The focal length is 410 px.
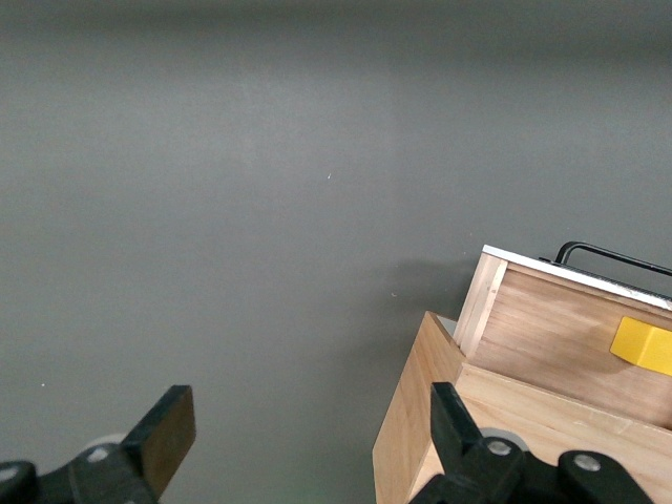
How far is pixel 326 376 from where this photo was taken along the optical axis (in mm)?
645

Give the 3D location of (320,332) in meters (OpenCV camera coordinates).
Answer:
(-0.029, 0.118, 0.635)

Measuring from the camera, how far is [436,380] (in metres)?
0.488

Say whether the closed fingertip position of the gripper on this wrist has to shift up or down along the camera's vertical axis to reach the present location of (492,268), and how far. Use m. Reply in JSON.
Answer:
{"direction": "up", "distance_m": 0.049}

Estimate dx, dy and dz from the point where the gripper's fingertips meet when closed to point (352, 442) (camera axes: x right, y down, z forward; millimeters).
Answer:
(31, 241, 497)

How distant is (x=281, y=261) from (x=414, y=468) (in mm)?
331

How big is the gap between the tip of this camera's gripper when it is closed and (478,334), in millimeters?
334

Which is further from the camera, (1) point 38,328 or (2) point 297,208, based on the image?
(1) point 38,328

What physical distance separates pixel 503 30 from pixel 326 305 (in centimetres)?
46.7

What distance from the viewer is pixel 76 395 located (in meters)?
0.664

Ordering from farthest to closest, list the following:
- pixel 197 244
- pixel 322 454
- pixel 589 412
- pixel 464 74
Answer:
pixel 322 454 → pixel 197 244 → pixel 464 74 → pixel 589 412

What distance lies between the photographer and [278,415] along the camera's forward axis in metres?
0.658

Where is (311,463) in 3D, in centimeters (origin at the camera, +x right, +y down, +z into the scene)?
(-4.6, 34.2, 66.9)

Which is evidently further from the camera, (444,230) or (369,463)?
(369,463)

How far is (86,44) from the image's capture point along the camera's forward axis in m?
0.581

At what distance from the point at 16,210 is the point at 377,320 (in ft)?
1.907

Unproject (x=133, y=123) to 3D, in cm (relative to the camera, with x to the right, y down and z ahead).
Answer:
(-30.3, -19.7, 59.6)

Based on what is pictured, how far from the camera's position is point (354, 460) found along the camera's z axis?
66.6cm

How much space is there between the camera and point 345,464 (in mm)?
667

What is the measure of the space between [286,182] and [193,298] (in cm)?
23.2

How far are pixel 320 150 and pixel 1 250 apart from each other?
523 millimetres

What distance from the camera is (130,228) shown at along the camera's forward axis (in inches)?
24.38

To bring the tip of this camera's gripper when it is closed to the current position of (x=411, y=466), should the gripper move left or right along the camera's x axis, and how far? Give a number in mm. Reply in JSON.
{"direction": "right", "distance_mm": 95}

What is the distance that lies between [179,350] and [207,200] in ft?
0.801

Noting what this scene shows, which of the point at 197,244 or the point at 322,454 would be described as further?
the point at 322,454

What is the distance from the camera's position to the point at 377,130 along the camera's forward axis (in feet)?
1.926

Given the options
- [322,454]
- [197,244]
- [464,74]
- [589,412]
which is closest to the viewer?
[589,412]
